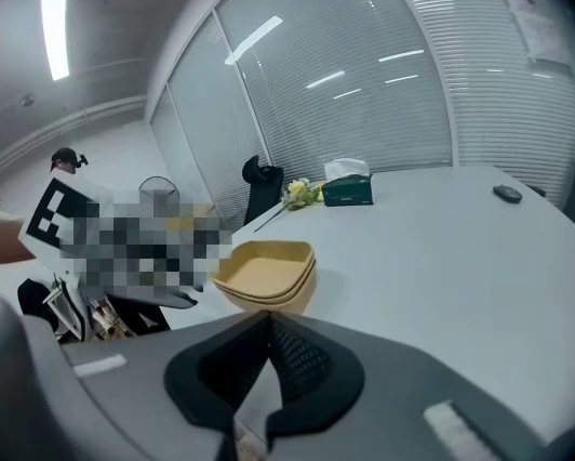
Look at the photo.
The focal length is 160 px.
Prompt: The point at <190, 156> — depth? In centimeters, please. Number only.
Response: 162.9

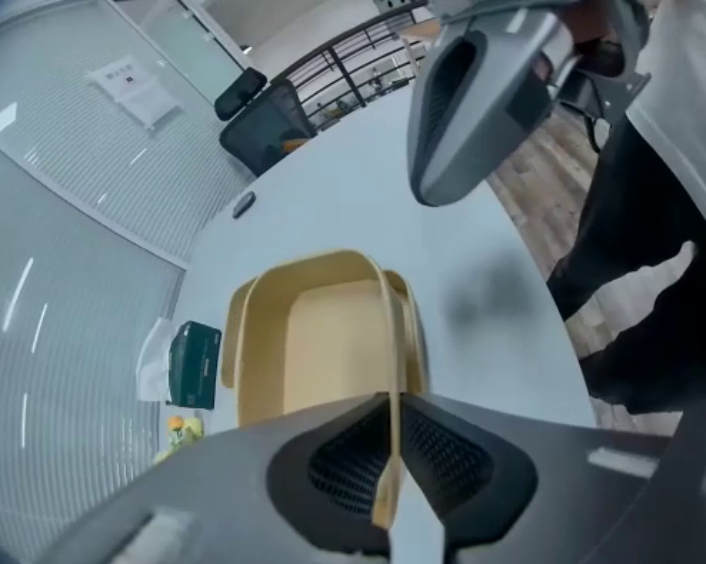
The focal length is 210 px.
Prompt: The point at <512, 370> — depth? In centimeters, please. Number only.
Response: 14.3

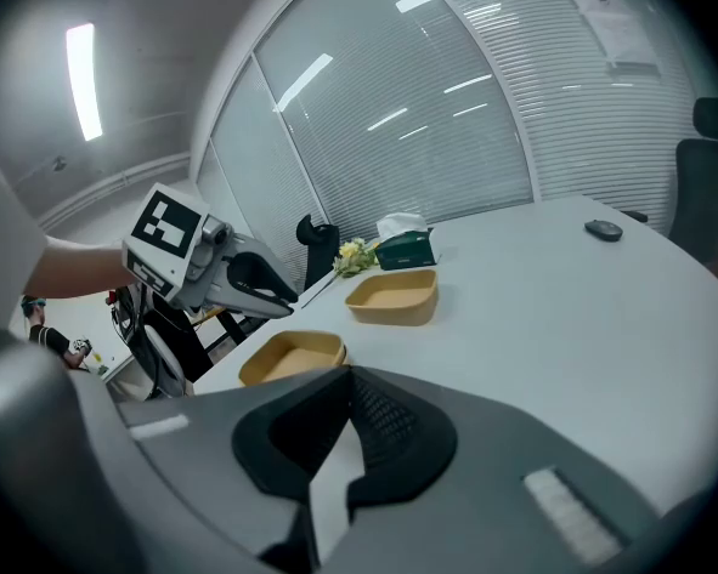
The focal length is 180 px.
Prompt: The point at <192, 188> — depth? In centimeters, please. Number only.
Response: 191.2

